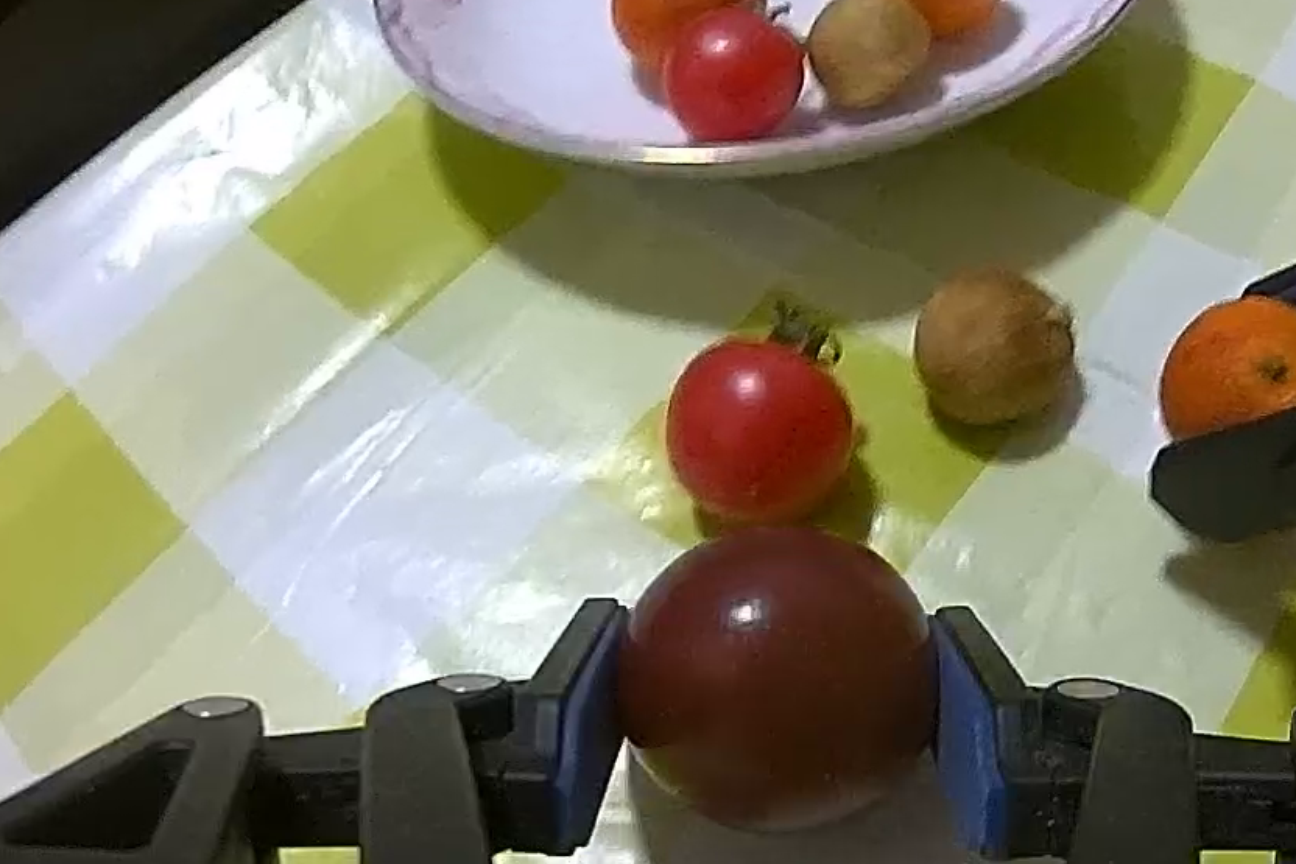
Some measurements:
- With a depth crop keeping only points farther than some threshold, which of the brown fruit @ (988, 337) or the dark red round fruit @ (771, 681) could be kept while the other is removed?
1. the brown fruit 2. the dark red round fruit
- 1.
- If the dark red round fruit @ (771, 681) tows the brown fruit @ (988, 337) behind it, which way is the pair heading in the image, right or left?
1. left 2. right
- 1.
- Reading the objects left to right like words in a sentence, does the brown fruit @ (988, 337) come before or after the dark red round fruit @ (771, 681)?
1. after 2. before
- 1.
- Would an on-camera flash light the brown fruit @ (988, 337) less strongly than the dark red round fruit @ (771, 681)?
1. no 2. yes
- 2.
